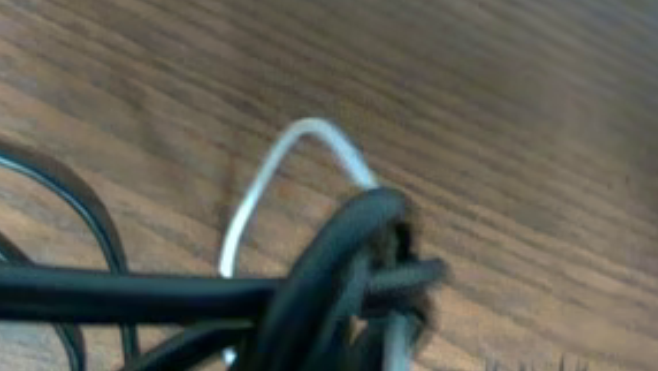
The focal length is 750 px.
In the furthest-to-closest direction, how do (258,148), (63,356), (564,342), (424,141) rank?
(564,342) → (424,141) → (258,148) → (63,356)

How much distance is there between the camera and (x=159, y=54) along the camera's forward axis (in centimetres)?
23.3

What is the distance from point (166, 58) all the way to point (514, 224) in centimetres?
14.2

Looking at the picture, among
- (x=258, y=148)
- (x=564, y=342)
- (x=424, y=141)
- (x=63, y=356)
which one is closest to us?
(x=63, y=356)

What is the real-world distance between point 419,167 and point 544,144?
5.5 cm

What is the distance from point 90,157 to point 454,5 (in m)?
0.143

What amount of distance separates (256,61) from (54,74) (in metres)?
0.066

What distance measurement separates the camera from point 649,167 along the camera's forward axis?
1.064 ft

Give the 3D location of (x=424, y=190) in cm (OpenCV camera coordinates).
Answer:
(3.2, 0.2, 27.5)

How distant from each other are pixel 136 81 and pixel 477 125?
12.6 centimetres

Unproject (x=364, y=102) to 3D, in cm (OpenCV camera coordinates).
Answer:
(1.1, -2.8, 26.6)

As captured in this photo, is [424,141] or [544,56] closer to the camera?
[424,141]

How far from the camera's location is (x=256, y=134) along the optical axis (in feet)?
0.808

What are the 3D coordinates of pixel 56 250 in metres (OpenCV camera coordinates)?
(-0.081, 0.019, 0.213)

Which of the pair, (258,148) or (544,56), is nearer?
(258,148)

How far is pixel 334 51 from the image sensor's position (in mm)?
262

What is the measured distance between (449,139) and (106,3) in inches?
5.07

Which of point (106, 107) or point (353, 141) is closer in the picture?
point (106, 107)

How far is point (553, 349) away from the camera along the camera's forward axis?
297 mm

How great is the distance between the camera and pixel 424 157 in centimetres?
27.6

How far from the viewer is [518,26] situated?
0.980 ft

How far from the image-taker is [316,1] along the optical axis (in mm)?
260

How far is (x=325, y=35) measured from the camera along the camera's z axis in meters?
0.261
